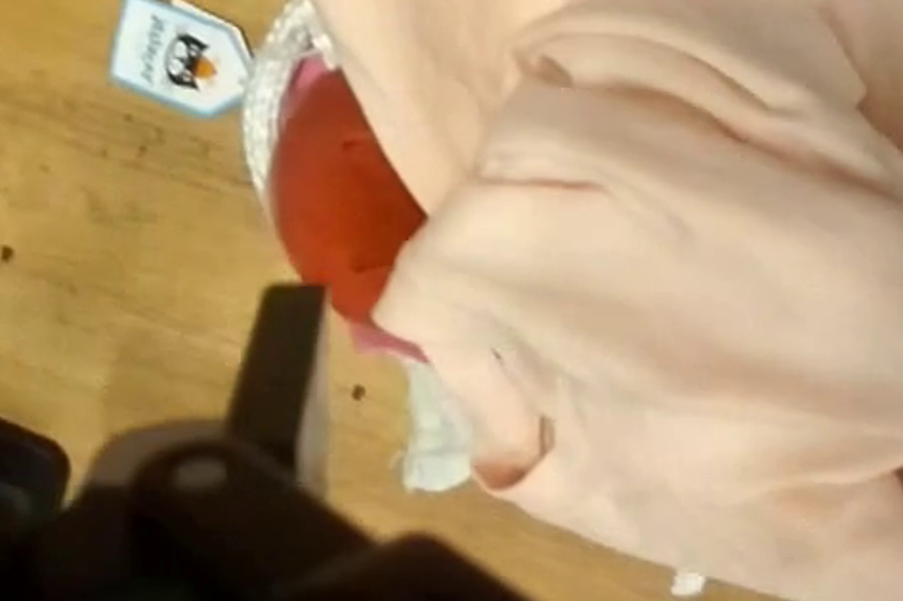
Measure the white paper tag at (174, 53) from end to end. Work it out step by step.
Physical size ≈ 4.8 cm
Edges: (115, 34), (245, 77)
Size in the image = sqrt((245 - 115)^2 + (77 - 34)^2) = 137 px
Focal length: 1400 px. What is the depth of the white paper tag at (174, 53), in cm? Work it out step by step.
Distance from the camera = focal length * physical size / size in the image = 1400 * 4.8 / 137 = 49.1 cm
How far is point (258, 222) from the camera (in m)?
0.484
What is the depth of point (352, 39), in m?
0.374
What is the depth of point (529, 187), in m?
0.311
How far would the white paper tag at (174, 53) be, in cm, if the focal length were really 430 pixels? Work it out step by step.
Distance from the camera = focal length * physical size / size in the image = 430 * 4.8 / 137 = 15.1 cm
